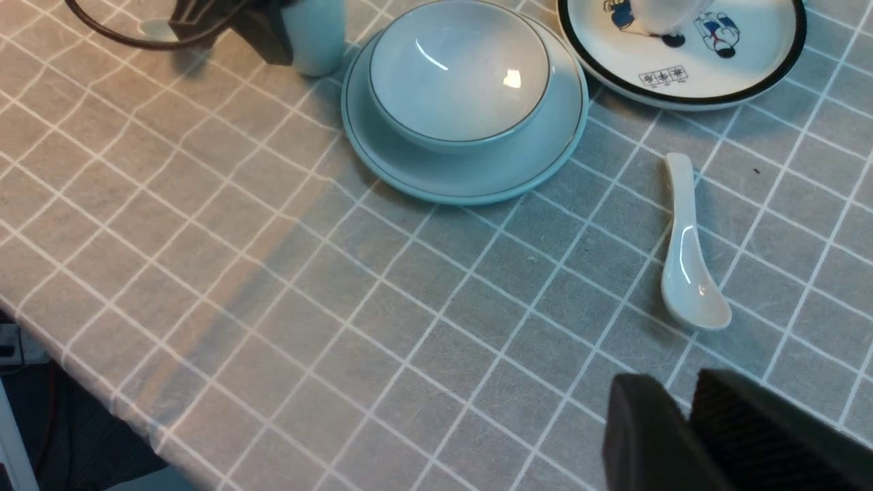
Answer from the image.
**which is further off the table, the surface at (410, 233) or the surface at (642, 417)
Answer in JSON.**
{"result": "surface at (642, 417)"}

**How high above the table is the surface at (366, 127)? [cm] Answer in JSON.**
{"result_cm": 1.9}

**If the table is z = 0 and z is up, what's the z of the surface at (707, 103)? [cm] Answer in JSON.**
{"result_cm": 2.2}

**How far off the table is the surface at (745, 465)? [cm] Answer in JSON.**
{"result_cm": 28.9}

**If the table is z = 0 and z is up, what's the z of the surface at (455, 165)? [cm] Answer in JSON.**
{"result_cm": 1.5}

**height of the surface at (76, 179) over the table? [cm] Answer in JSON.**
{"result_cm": 0.0}

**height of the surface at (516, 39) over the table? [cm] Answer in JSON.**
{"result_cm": 5.1}

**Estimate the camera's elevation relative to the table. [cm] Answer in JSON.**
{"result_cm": 39.6}

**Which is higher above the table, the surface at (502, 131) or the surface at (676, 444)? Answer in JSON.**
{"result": "surface at (676, 444)"}

